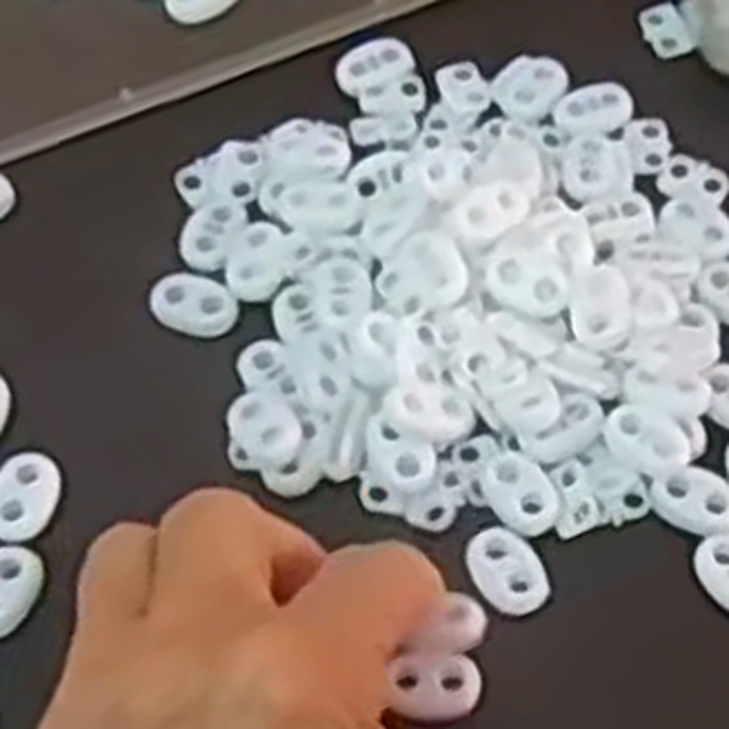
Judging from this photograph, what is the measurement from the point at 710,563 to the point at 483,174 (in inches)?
4.92

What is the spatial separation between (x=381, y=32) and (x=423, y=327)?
0.116m

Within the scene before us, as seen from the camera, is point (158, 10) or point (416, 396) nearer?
point (416, 396)

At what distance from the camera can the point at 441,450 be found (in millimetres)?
379

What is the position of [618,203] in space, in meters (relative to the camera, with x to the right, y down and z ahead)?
(0.068, -0.043, 0.420)

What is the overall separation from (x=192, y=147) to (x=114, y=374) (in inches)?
2.92

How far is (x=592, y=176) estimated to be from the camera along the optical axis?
16.78 inches

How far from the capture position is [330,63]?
18.13 inches

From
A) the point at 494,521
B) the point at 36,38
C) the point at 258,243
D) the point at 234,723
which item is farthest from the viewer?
the point at 36,38

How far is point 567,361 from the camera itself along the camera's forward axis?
385 millimetres

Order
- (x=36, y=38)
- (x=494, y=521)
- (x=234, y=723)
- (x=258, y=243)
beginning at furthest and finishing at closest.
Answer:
1. (x=36, y=38)
2. (x=258, y=243)
3. (x=494, y=521)
4. (x=234, y=723)

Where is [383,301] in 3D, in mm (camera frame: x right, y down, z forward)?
(5, -16, 398)

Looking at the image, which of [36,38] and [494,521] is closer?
[494,521]

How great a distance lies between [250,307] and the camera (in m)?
0.412

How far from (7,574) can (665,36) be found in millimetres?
240

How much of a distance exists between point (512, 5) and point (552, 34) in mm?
16

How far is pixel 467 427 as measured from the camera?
14.94 inches

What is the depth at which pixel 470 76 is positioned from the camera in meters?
0.451

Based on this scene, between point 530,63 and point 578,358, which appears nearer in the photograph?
point 578,358

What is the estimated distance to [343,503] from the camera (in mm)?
380

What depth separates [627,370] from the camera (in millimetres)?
384

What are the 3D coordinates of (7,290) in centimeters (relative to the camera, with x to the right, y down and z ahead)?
(-9.2, -1.9, 42.2)
